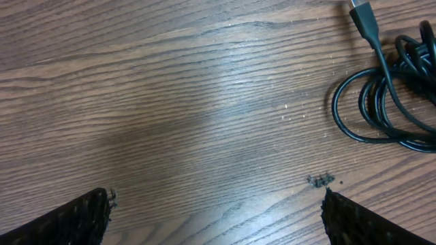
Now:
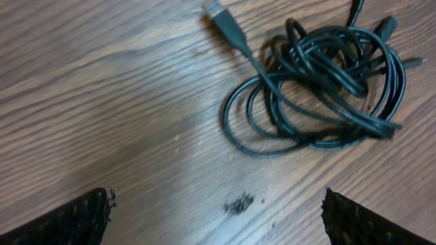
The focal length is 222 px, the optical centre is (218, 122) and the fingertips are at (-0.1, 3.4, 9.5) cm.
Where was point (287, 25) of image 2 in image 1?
[422, 27]
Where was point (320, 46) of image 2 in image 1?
out of view
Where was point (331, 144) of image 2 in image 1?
[421, 146]
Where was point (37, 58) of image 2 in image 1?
[196, 12]
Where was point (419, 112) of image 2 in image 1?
out of view
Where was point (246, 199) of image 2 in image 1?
[327, 176]
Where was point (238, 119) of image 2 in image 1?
[340, 103]
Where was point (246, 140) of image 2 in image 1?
[343, 123]
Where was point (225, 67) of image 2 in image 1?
[342, 54]
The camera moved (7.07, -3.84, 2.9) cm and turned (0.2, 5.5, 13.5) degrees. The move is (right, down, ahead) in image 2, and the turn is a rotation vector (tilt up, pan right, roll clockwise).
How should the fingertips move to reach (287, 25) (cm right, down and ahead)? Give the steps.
Same point in image 1: (422, 27)
Lens distortion: small
Without the rotation = (422, 27) rotated by (-0.2, -5.5, -13.5) degrees = (361, -5)
Parallax in x = 361 − 287 = 74 px
Pixels from centre = 361 − 218 = 143 px
Depth = (focal length × move right − pixels from centre × move ahead) / parallax = (222 × 7.07 − 143 × 2.9) / 74 = (1569.54 − 414.7) / 74 = 1154.84 / 74 = 15.6 cm
Right of the camera = (x − centre x) × depth / focal length = (287 − 218) × 15.6 / 222 = 4.8 cm
Down from the camera = (y − centre y) × depth / focal length = (25 − 122) × 15.6 / 222 = -6.8 cm
Offset = (right, down, depth) − fingertips = (4.8, -6.8, 15.6) − (-0.1, 3.4, 9.5) = (4.9, -10.2, 6.1) cm
If I closed now, would that point be between the fingertips? no
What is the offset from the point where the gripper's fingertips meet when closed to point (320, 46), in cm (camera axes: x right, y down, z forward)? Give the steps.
Same point in image 1: out of view, so can't triangulate
Estimated depth ≈ 17.3 cm
Right of the camera = (x − centre x) × depth / focal length = (320 − 218) × 17.3 / 222 = 7.9 cm
Down from the camera = (y − centre y) × depth / focal length = (46 − 122) × 17.3 / 222 = -5.9 cm
Offset = (right, down, depth) − fingertips = (7.9, -5.9, 17.3) − (-0.1, 3.4, 9.5) = (8.0, -9.3, 7.8) cm
If I closed now, would that point be between the fingertips? no
